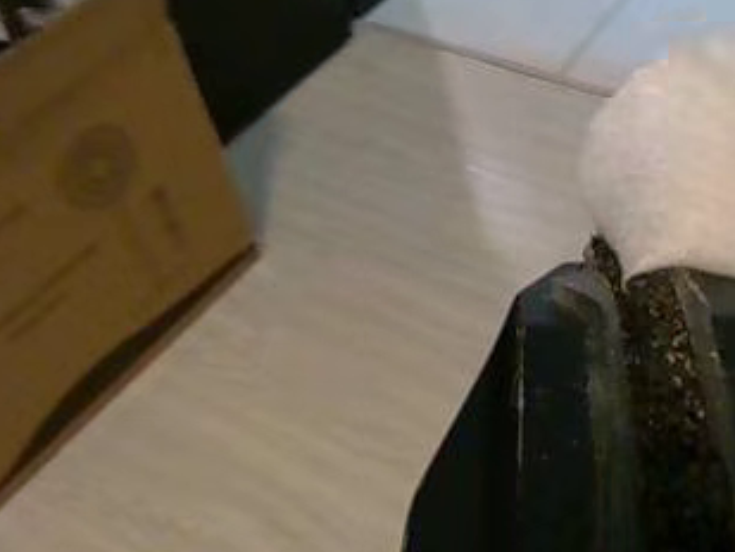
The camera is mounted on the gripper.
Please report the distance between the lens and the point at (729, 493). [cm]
Depth: 6.1 cm.

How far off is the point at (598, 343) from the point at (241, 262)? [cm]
The distance is about 109.9 cm.

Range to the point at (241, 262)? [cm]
Maybe 116.1 cm.

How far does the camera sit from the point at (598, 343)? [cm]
The depth is 7.4 cm.

